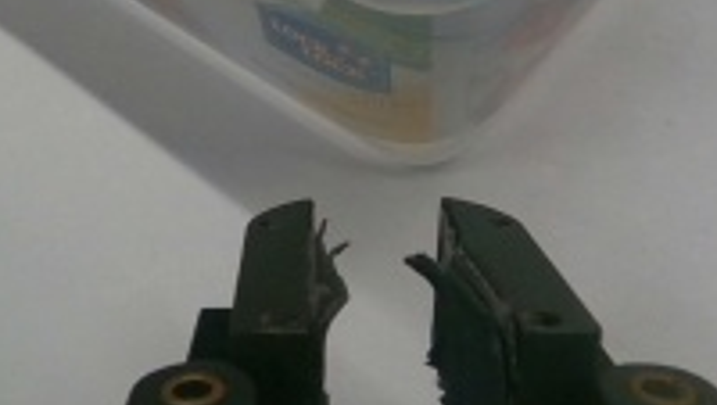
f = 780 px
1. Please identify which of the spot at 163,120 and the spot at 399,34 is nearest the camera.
spot at 399,34
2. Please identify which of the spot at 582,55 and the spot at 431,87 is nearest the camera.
spot at 431,87
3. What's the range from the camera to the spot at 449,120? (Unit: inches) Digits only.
6.3
